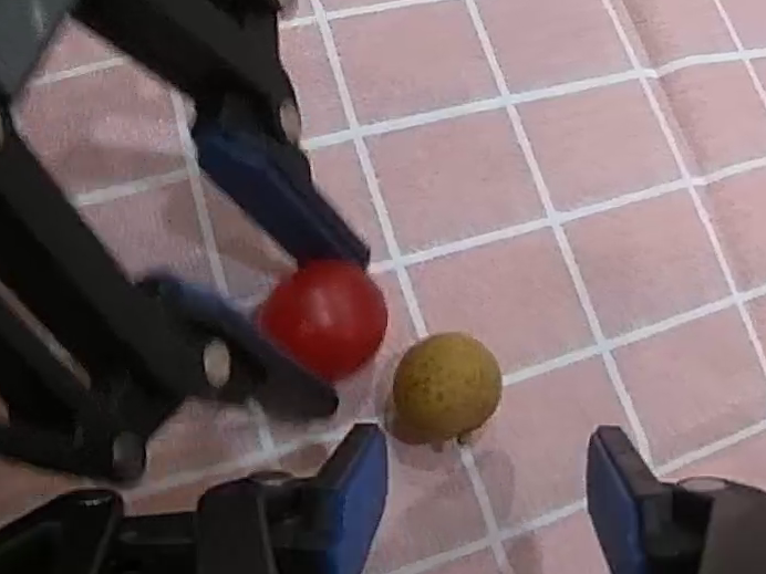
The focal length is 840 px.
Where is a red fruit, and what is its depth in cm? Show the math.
Location: (322, 314)
Opposite edges: (284, 279), (376, 352)
Apparent span = √((376 - 284)² + (352 - 279)²) = 117 px
Actual span ≈ 2.7 cm
Depth = focal length × actual span / apparent span = 840 × 2.7 / 117 = 19.4 cm
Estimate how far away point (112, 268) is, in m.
0.12
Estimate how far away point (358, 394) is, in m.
0.21
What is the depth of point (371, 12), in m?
0.24
